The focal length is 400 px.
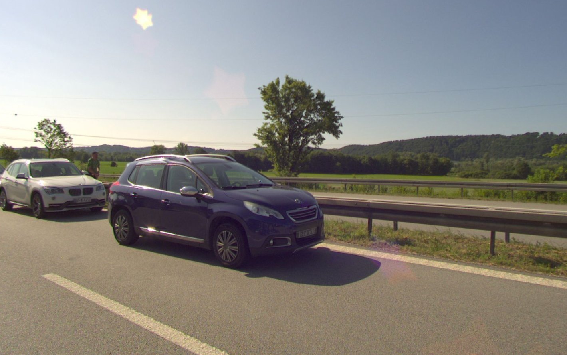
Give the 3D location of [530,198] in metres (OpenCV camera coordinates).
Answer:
(11.58, 0.94, 19.74)

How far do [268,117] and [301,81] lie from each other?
4022 mm

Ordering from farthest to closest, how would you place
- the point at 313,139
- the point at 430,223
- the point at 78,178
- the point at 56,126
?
the point at 56,126 → the point at 313,139 → the point at 78,178 → the point at 430,223

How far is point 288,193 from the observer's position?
5.74m

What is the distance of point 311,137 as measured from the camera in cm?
2957

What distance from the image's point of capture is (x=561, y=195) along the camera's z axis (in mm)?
19337

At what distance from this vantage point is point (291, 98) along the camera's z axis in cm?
2933

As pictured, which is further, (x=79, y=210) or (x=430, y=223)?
(x=79, y=210)

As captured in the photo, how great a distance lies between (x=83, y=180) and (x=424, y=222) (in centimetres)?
886

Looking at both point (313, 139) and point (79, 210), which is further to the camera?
point (313, 139)

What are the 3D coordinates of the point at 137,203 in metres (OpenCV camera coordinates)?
(-2.44, 0.43, 6.55)

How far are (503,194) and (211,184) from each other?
61.0ft

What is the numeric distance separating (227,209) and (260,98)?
27492mm

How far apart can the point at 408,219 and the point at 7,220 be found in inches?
382

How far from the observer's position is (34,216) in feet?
33.5

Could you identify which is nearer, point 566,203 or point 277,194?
point 277,194

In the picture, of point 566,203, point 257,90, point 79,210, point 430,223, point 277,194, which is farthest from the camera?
point 257,90

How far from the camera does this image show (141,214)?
643 cm

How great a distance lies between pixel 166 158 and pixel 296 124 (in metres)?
24.6

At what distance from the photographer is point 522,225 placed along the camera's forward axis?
5721mm

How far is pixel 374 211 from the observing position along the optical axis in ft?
23.4

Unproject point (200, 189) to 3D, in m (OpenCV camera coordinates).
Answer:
(-1.21, 0.17, 5.72)

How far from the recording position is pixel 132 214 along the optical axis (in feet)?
21.8
